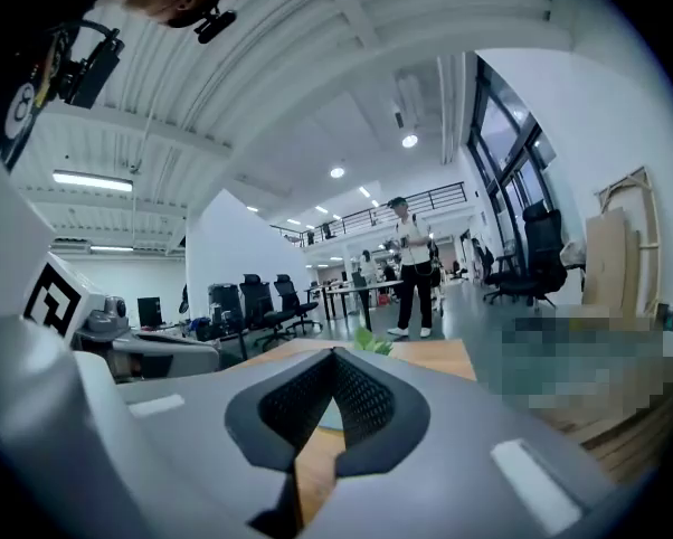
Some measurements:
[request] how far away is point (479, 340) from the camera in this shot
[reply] 1375 mm.
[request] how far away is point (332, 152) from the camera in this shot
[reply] 5541 mm.
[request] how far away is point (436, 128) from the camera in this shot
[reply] 4117 mm.
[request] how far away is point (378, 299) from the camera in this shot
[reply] 4352 mm.
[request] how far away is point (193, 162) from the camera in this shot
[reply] 1611 mm.
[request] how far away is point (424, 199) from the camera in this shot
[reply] 5854 mm.
